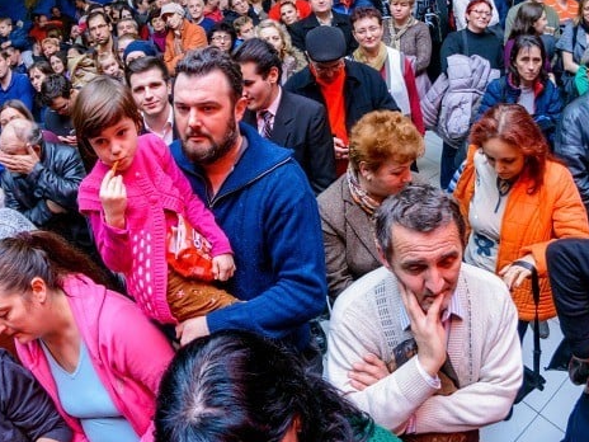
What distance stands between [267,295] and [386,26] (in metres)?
3.62

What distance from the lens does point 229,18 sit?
7924 mm

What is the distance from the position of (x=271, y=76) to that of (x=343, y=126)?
0.64 m

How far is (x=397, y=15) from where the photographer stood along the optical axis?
463 centimetres

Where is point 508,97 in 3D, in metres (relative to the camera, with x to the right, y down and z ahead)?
(1.26, -0.72, 3.37)

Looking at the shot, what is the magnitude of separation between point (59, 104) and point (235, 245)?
7.64 feet

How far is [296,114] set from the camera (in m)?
2.85

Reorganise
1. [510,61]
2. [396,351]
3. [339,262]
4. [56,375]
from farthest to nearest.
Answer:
[510,61]
[339,262]
[56,375]
[396,351]

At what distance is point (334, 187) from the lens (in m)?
2.36

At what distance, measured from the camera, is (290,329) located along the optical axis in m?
1.89

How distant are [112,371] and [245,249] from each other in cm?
53

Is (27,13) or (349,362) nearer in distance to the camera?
(349,362)

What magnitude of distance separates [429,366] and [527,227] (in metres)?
0.97

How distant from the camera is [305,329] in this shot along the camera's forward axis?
2240 millimetres

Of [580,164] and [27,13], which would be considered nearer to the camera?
[580,164]

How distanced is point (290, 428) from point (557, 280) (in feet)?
3.39

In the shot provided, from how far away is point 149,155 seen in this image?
195 cm

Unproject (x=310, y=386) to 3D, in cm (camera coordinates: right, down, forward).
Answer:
(4, 33, 118)

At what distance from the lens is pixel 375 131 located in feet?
6.85

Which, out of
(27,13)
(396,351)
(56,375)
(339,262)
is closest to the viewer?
(396,351)

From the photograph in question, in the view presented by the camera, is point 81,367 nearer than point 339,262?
Yes

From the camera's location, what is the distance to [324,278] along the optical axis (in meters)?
1.86

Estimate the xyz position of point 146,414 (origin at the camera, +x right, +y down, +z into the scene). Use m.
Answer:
(-0.44, 0.59, 1.89)
